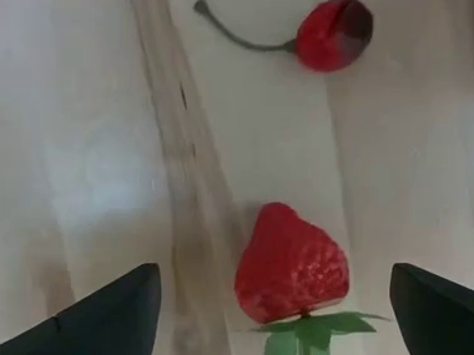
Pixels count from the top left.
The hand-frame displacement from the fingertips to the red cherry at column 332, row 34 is one centimetre right, six centimetres up and three centimetres forward.
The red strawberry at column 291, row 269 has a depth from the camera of ten centimetres.
